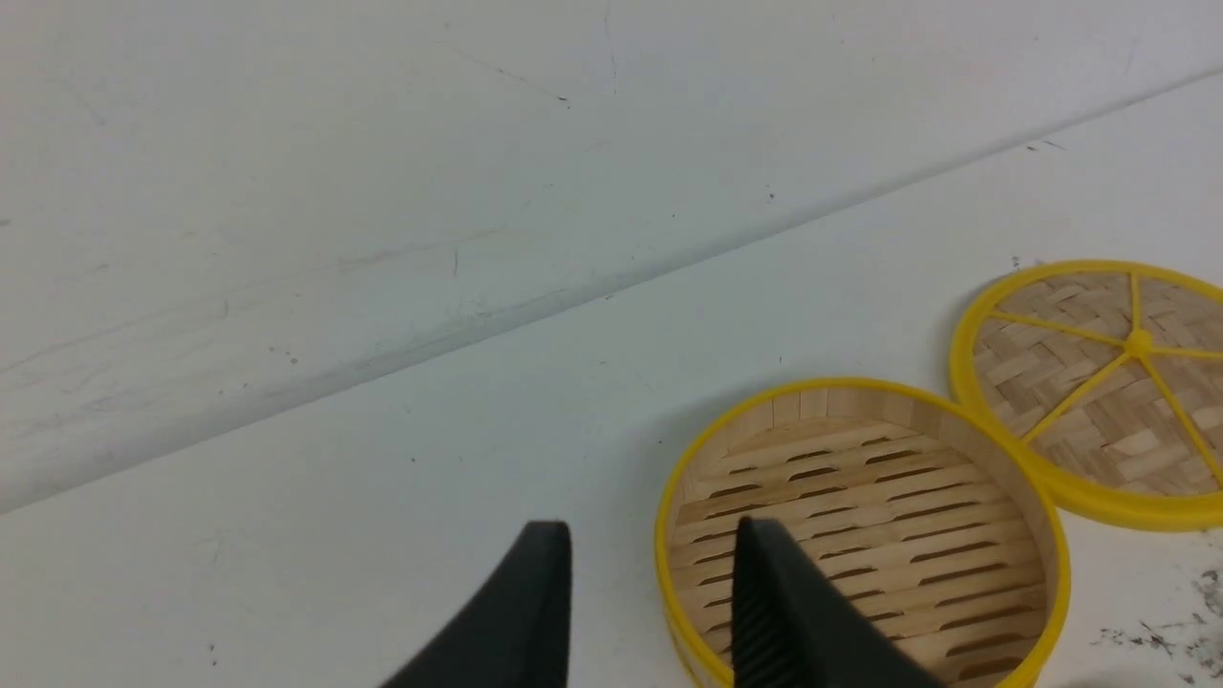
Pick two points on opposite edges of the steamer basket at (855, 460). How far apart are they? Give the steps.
Physical size ≈ 22.3 cm
Opposite edges: (655, 532), (1061, 533)
Apparent size = √((1061 - 655)² + (533 - 532)²) = 406 px
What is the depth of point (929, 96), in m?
0.736
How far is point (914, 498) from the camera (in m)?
0.540
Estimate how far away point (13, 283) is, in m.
0.587
